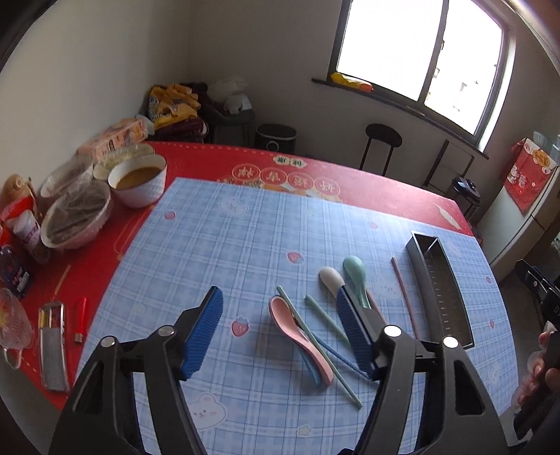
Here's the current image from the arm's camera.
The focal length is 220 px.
* **the tabletop at (228, 245) range from camera (meters):** 0.392
* **nearest pick (the point at (368, 270), the pink spoon at (299, 337)):** pink spoon at (299, 337)
* **measured depth of the point at (288, 292) (meters):** 0.343
* **the point at (419, 204) depth (from camera) (meters):** 0.601
* **distance camera to the red-clothed table at (368, 180) (meters):** 0.636
* **the point at (451, 239) vs the point at (180, 259) farther:** point at (451, 239)
* **Distance (the point at (180, 259), the tabletop at (228, 245)) (meters):** 0.092
